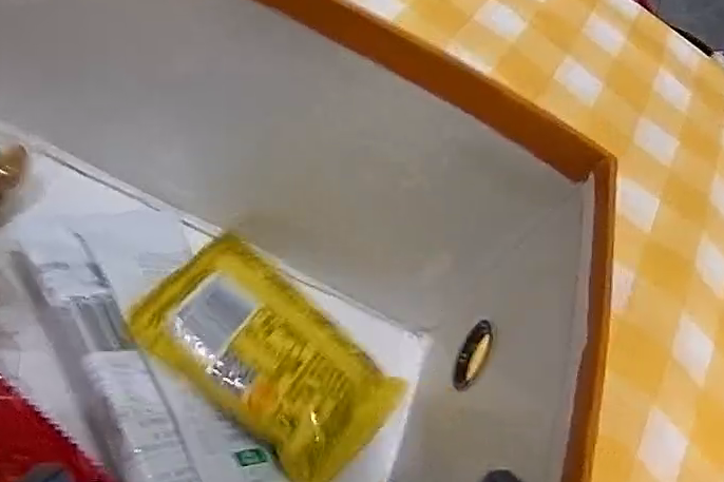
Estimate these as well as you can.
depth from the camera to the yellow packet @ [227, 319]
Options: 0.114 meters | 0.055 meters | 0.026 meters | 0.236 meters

0.236 meters

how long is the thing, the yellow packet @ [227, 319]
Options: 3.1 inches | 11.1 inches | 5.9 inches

3.1 inches

